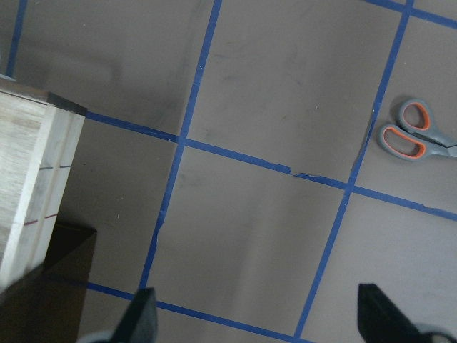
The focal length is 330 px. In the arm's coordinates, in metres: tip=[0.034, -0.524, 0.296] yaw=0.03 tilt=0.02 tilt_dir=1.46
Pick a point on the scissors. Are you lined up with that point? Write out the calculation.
Scissors: at (430, 142)
Where the gripper would land: (239, 196)
Error right in the picture ≈ 0.255 m
Error up in the picture ≈ 0.067 m
Picture right, in the arm's axes = (cos(yaw), sin(yaw)) = (cos(0.03), sin(0.03)) = (1.000, 0.030)
Picture up, in the arm's axes = (-sin(yaw), cos(yaw)) = (-0.030, 1.000)
Move = error right * picture right + error up * picture up = 0.255 * (1.000, 0.030) + 0.067 * (-0.030, 1.000) = (0.253, 0.075) m
New position = tip + move = (0.034, -0.524) + (0.253, 0.075) = (0.287, -0.449) m
Distance to move = sqrt(0.253^2 + 0.075^2) = 0.264 m
Lined up (within 0.02 m)? 0.264 >= 0.02, so no
